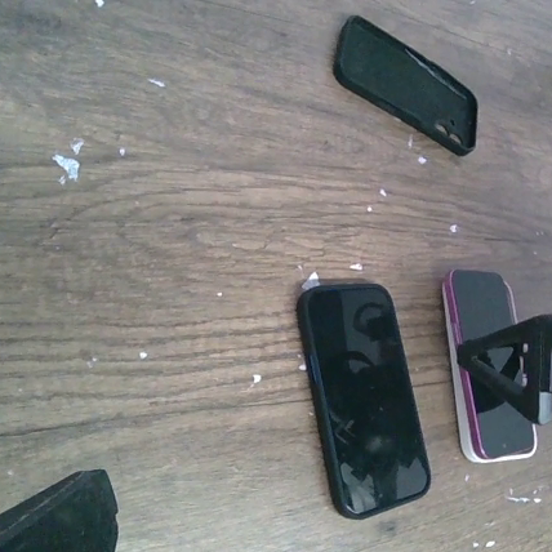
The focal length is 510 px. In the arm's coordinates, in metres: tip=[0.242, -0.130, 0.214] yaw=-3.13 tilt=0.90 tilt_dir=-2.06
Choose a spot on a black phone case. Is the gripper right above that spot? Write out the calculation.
Black phone case: at (378, 67)
Spot straight below the gripper: (141, 490)
Error right in the picture ≈ 0.155 m
Error up in the picture ≈ 0.345 m
Picture right, in the arm's axes = (cos(yaw), sin(yaw)) = (cos(-3.13), sin(-3.13)) = (-1.000, -0.012)
Picture up, in the arm's axes = (-sin(yaw), cos(yaw)) = (0.012, -1.000)
Move = error right × picture right + error up × picture up = 0.155 × (-1.000, -0.012) + 0.345 × (0.012, -1.000) = (-0.151, -0.347) m
Target = tip + move = (0.242, -0.130) + (-0.151, -0.347) = (0.091, -0.477) m
Length of the move = √((-0.151)² + (-0.347)²) = 0.378 m
Lined up (within 0.02 m)? 0.378 ≥ 0.02, so no
